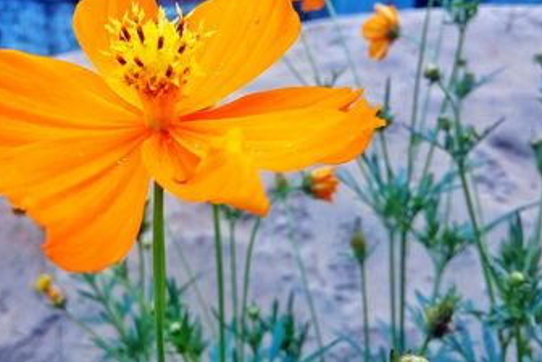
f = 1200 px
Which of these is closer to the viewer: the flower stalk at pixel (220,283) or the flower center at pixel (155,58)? The flower center is the nearer one.
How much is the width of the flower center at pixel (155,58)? About 1.4 cm.
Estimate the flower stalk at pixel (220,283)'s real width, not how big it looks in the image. Just about 0.2 cm.
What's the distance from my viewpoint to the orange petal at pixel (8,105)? Close to 16.1 cm.
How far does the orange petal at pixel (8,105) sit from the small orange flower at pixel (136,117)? roughly 1.8 cm
